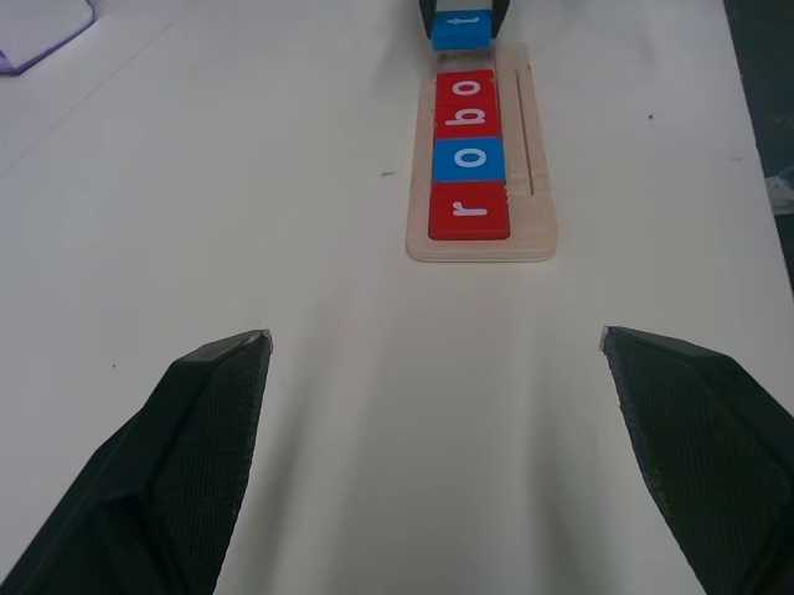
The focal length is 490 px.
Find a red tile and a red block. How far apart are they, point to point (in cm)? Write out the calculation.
Red tile: pixel (467, 210), depth ≈ 19.5 cm
Red block: pixel (475, 86), depth ≈ 24.7 cm
Difference in the image plane ≈ 7.5 cm
Depth difference = 24.7 − 19.5 = 5.2 cm
Total distance = √(difference in the image plane² + depth difference²) = √(7.5² + 5.2²) = 9.1 cm
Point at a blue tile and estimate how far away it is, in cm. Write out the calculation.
Pixel: (462, 160)
Edges: (433, 160), (503, 158)
Span in pixels = √((503 − 433)² + (160 − 158)²) = 70 px
Real span ≈ 3.1 cm
Distance from the camera = focal length × real span / span in pixels = 490 × 3.1 / 70 = 21.7 cm
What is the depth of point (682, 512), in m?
0.075
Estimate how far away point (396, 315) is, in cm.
17.9
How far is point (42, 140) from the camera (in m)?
0.278
